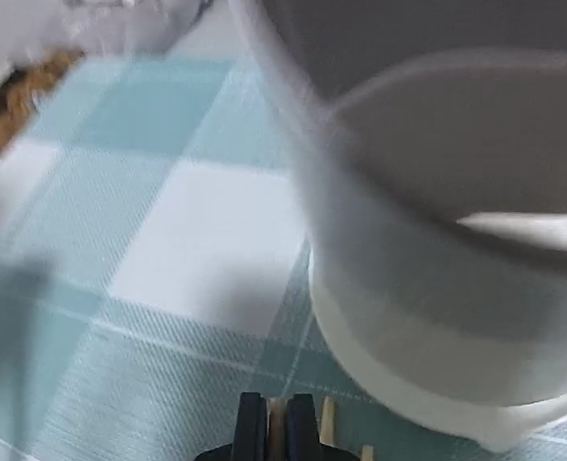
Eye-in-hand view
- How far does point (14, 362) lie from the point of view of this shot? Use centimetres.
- 17.4 cm
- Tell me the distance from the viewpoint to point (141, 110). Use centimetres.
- 24.8 cm
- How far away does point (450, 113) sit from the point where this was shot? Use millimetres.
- 71 mm
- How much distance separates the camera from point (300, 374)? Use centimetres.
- 15.6 cm
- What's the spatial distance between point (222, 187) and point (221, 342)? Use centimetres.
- 7.0 cm
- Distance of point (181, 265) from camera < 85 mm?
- no
